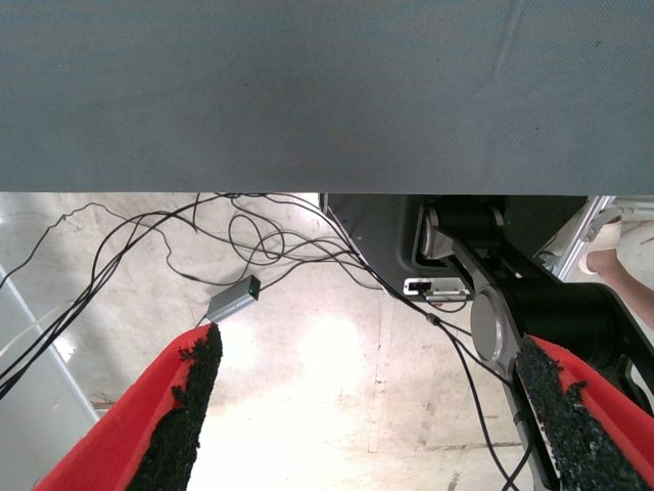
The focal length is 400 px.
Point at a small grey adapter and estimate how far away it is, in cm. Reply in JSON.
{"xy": [234, 298], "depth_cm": 140.2}
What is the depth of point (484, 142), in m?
0.219
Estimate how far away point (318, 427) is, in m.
2.109
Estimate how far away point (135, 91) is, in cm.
19.5
